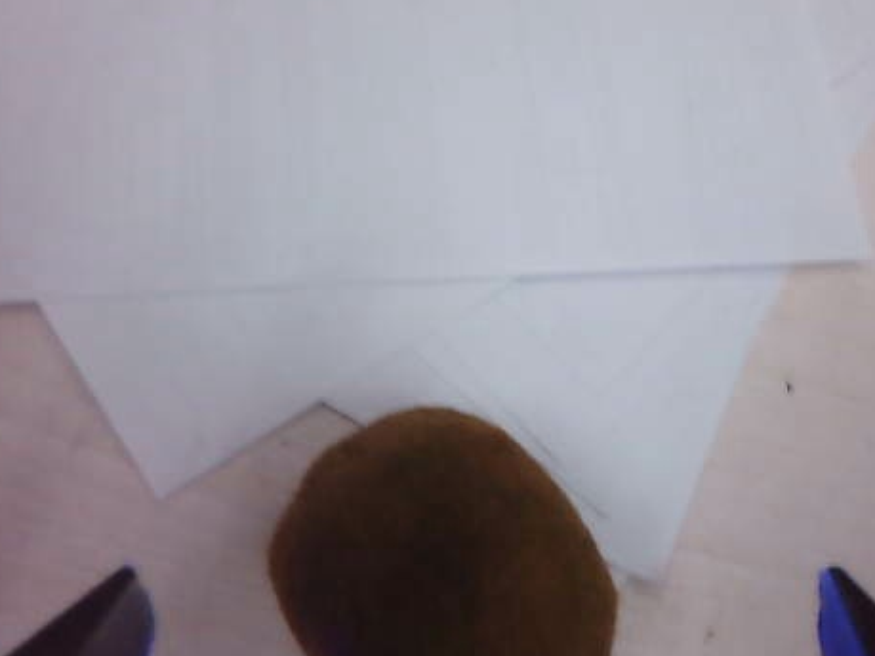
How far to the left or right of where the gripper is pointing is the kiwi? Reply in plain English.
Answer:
Probably 1.3 centimeters left.
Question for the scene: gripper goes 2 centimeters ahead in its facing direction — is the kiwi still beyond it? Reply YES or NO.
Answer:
YES
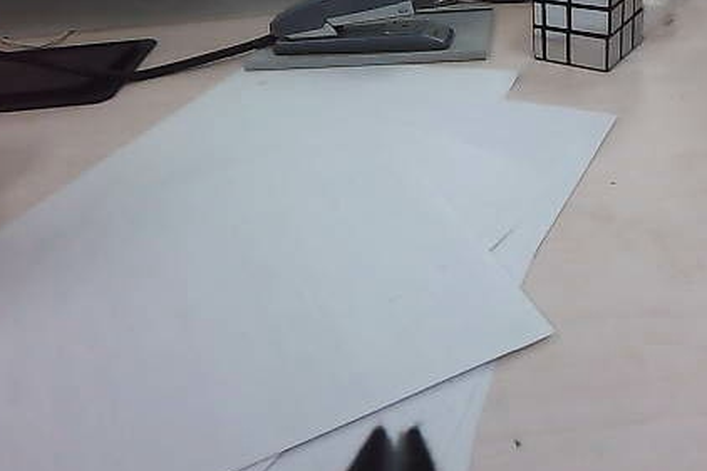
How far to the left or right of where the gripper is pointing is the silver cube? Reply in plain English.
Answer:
Probably 8.0 centimeters right.
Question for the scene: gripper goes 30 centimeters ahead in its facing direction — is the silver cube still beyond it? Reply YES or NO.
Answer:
YES
